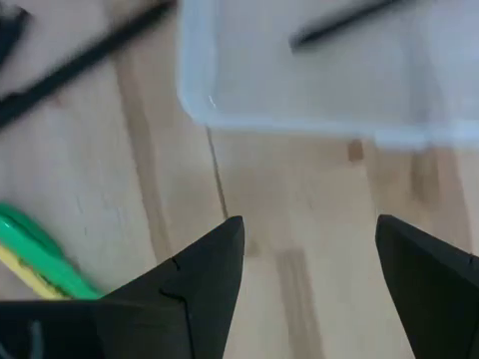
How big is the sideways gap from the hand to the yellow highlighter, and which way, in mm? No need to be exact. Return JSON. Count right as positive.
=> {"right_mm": -149}
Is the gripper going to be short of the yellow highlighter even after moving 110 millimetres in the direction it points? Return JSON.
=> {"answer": false}
